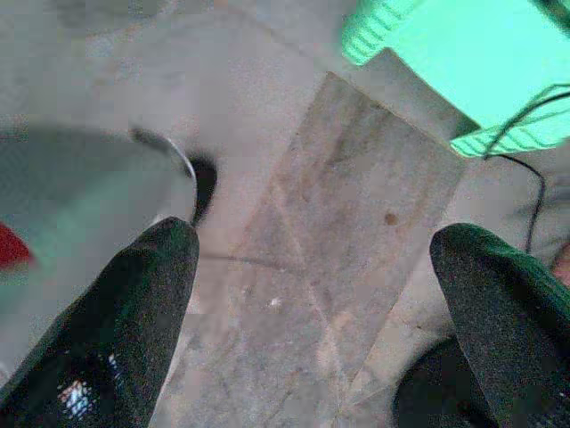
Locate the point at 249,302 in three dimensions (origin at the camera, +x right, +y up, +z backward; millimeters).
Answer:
(-61, -161, -622)

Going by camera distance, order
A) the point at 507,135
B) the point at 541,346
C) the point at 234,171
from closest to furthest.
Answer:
the point at 541,346 → the point at 507,135 → the point at 234,171

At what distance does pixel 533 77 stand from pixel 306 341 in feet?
1.683

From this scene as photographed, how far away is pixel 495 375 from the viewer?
0.073m

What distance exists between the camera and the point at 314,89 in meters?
0.599

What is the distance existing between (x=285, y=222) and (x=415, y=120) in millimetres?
289

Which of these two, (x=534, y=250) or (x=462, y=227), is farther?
(x=534, y=250)

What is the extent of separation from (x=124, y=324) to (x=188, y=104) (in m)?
0.563

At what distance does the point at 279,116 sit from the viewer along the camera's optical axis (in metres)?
0.597

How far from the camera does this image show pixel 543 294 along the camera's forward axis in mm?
63

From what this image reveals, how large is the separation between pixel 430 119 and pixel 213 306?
500 mm

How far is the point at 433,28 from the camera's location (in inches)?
15.96

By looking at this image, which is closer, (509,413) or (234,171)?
(509,413)

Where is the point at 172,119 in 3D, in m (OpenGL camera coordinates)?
(-0.182, 0.146, -0.574)

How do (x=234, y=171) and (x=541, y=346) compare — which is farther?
(x=234, y=171)

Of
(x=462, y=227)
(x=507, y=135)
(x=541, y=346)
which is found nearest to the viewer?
(x=541, y=346)

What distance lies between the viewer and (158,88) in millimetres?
566

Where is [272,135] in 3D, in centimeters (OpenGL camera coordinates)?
(-2.0, 12.5, -59.9)

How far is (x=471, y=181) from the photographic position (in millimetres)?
646

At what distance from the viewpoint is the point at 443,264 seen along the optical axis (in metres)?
0.095

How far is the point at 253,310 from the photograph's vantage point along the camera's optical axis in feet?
2.046

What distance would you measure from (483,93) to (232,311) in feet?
1.642

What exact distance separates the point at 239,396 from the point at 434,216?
0.479 m
